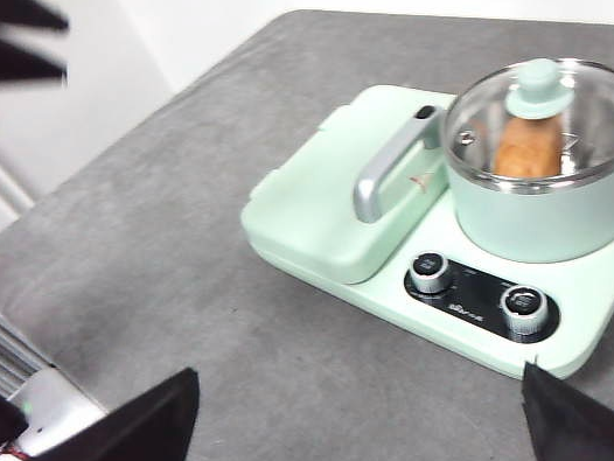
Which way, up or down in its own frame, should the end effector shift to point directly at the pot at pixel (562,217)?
Down.
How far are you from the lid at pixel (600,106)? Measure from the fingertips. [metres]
0.391m.
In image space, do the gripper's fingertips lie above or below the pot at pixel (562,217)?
Below.
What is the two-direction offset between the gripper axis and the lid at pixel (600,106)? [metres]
Right 0.194m; up 0.031m.
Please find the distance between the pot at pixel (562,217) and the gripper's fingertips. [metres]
0.315m.
